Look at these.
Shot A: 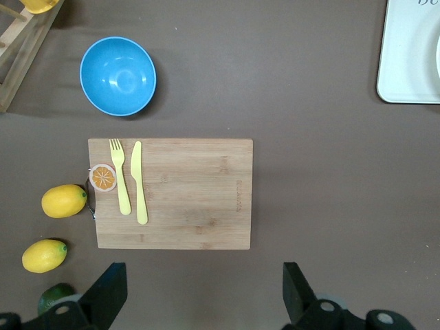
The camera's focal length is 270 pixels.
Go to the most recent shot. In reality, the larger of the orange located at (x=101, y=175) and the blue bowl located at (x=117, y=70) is the blue bowl.
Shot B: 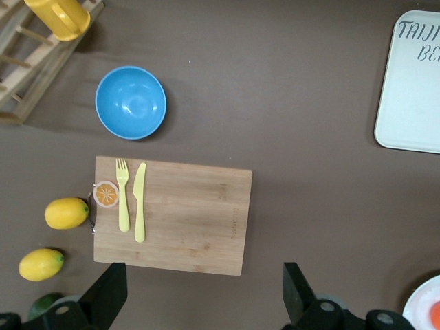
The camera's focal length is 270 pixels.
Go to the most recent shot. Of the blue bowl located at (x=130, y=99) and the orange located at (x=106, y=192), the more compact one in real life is the orange.
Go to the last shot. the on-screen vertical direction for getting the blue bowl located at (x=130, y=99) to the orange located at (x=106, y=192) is down
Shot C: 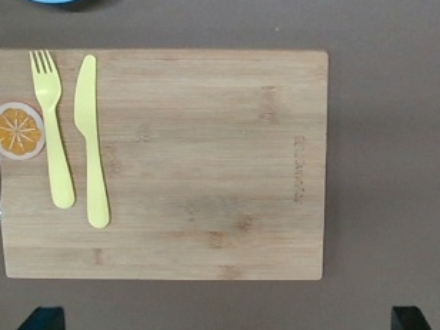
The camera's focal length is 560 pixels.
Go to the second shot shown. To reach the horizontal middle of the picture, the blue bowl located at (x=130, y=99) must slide right.
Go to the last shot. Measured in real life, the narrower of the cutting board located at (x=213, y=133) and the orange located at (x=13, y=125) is the orange.
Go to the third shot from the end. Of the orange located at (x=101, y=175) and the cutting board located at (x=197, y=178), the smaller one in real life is the orange.
